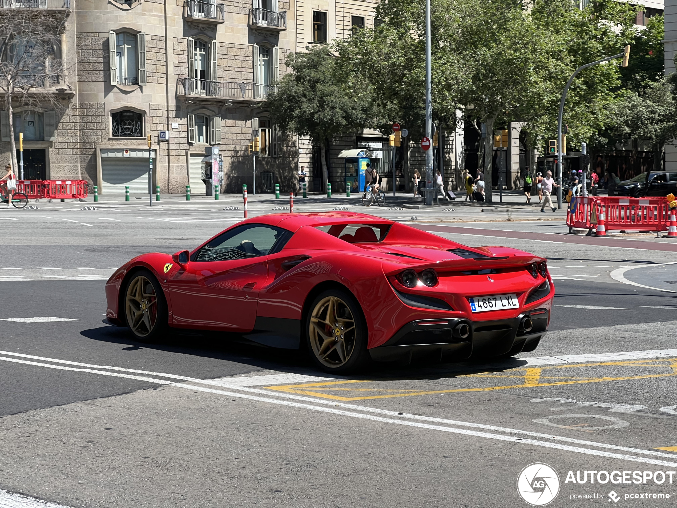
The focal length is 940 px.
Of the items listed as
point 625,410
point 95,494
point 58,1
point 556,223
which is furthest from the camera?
point 58,1

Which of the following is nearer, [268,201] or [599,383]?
[599,383]

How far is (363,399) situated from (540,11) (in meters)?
47.5

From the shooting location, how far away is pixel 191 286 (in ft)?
26.6

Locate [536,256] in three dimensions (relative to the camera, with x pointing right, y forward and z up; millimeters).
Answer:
(1550, 7383, -23)

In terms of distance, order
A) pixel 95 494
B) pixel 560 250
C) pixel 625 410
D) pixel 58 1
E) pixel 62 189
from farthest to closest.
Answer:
pixel 58 1 → pixel 62 189 → pixel 560 250 → pixel 625 410 → pixel 95 494

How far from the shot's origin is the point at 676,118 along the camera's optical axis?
196 ft

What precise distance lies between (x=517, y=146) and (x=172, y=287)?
65.0 metres

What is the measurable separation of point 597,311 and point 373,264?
17.3 ft

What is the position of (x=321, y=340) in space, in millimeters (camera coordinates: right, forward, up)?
(-131, 7176, -660)

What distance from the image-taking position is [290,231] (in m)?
7.70

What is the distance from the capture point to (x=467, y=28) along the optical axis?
44.5m

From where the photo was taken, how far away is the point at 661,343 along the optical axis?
877 centimetres

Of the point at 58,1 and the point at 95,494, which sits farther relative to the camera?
the point at 58,1

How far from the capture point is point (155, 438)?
17.3ft

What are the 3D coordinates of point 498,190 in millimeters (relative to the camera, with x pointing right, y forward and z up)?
(11954, 70688, 4765)

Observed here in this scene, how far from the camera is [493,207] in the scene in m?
42.4

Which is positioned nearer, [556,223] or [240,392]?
[240,392]

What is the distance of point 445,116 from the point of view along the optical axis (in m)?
53.1

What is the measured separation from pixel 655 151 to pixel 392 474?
68.4 metres

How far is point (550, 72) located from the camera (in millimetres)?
43500

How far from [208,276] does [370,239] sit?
141 cm

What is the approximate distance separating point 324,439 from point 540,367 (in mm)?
2849
